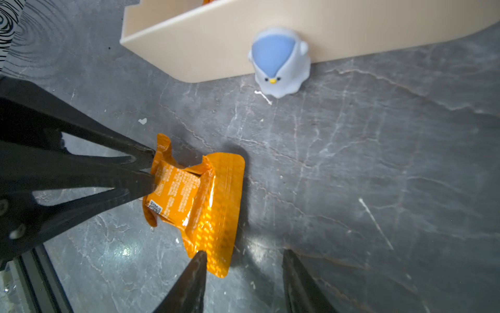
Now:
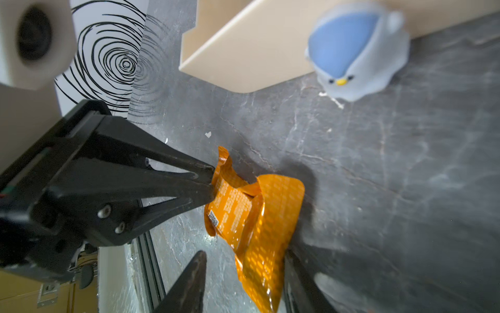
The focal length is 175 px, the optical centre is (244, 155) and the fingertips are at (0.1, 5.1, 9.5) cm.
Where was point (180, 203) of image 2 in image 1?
[113, 195]
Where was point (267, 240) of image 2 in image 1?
[219, 207]
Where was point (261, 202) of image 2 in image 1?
[208, 178]
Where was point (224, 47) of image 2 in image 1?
[177, 36]
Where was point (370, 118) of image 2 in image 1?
[288, 112]
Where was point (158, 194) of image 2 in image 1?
[88, 184]
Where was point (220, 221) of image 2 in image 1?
[165, 207]
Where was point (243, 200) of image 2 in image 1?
[191, 179]
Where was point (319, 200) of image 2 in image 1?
[254, 174]
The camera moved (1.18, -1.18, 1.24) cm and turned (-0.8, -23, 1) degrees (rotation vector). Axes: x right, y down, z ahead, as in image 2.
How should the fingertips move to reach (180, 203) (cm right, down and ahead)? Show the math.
In image 1: (113, 195)
Lens distortion: small
With the camera's turn undone = (113, 195) rotated by (0.8, 23, -1) degrees = (202, 187)
Disparity in x = 202 − 180 = 22 px
Pixels from centre = 202 − 244 = -42 px
Depth = (focal length × move right − pixels from centre × move ahead) ÷ disparity = (175 × 1.18 − (-42) × 1.24) ÷ 22 = (206.5 − (-52.08)) ÷ 22 = 258.58 ÷ 22 = 11.8 cm
Right of the camera ≈ -4.3 cm
Down from the camera ≈ 3.0 cm
From the fingertips = (right, down, depth) − fingertips = (-4.3, 3.0, 11.8) − (0.1, 5.1, 9.5) = (-4.4, -2.1, 2.3) cm
If I closed now, would that point be between the fingertips? no
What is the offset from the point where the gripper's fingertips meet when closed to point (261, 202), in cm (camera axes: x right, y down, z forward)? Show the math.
In image 1: (208, 178)
Lens distortion: small
With the camera's turn undone = (208, 178) rotated by (0.8, 23, -1) degrees = (280, 175)
Disparity in y = 175 − 202 = -27 px
Pixels from centre = 175 − 155 = 20 px
Depth = (focal length × move down − pixels from centre × move ahead) ÷ disparity = (175 × (-1.18) − 20 × 1.24) ÷ (-27) = (-206.5 − 24.8) ÷ (-27) = -231.3 ÷ (-27) = 8.6 cm
Right of the camera ≈ 0.8 cm
Down from the camera ≈ 2.1 cm
From the fingertips = (right, down, depth) − fingertips = (0.8, 2.1, 8.6) − (0.1, 5.1, 9.5) = (0.7, -3.0, -0.9) cm
If I closed now, would that point be between the fingertips? no
